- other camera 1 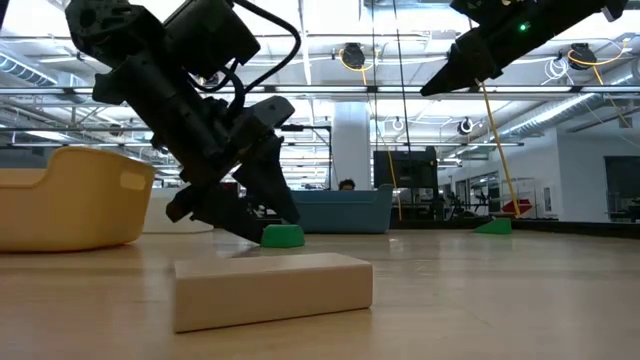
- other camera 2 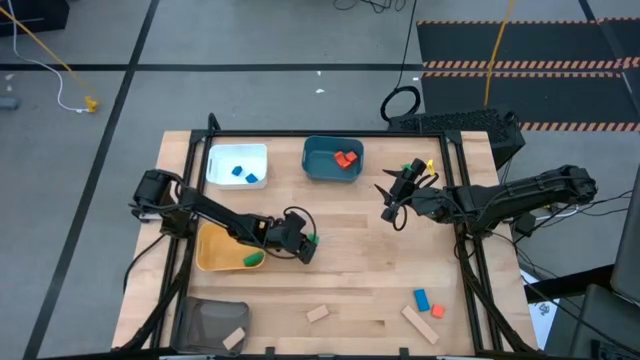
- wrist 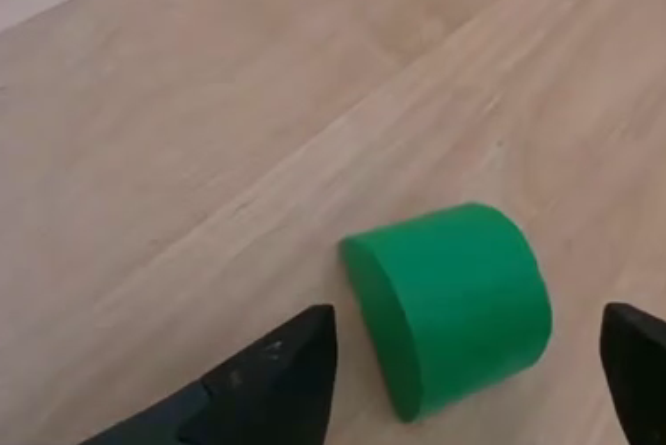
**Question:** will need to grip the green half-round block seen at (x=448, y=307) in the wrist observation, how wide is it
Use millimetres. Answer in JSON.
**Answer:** {"answer_mm": 34}

